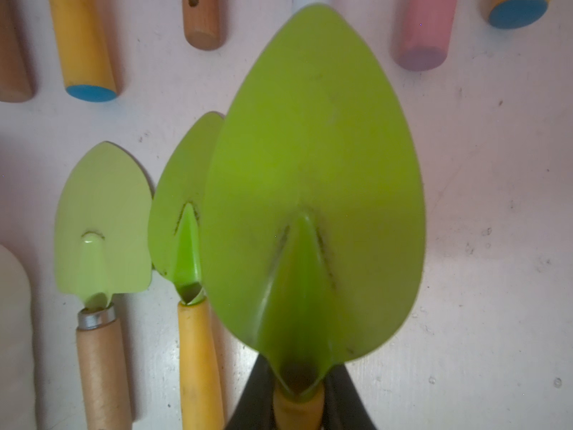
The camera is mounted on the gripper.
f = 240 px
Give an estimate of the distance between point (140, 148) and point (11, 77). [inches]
approximately 3 inches
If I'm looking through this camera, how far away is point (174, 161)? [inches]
approximately 6 inches
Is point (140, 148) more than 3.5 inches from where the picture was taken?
yes
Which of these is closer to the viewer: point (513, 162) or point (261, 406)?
point (261, 406)
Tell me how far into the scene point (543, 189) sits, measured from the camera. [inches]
approximately 6 inches
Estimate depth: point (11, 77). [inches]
approximately 6 inches
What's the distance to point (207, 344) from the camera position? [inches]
approximately 6 inches
